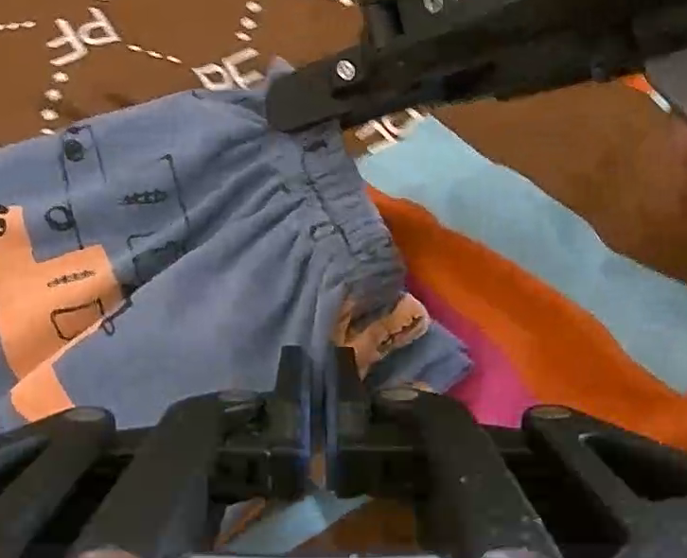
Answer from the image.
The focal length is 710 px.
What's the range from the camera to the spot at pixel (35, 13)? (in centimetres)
29.3 cm.
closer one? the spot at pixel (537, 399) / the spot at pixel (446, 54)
The spot at pixel (446, 54).
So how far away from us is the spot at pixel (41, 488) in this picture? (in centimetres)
7.7 cm.
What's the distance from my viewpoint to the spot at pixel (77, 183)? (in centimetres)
20.7 cm.
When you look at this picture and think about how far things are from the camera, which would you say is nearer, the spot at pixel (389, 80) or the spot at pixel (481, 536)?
The spot at pixel (481, 536).
